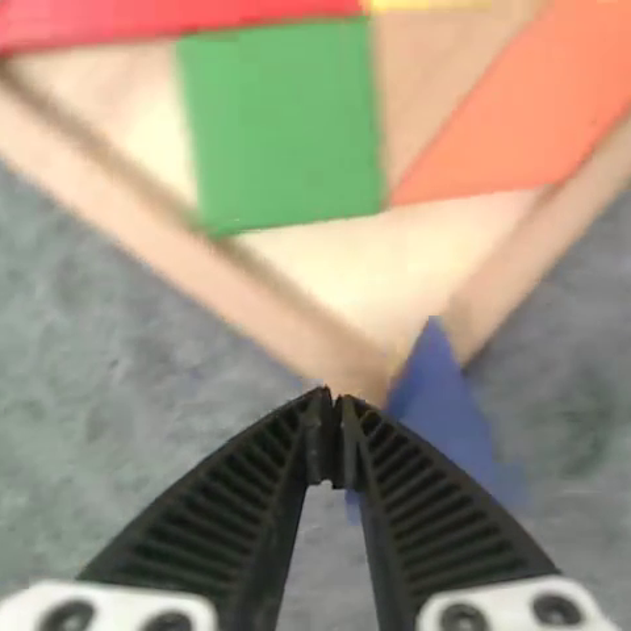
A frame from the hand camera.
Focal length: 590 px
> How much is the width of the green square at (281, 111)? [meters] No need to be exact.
Best guess: 0.04 meters.
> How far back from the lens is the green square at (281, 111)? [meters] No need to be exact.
About 0.12 meters.
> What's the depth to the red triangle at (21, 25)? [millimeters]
That's 106 millimeters.
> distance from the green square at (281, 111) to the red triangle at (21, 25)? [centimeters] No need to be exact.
I'd say 5 centimeters.
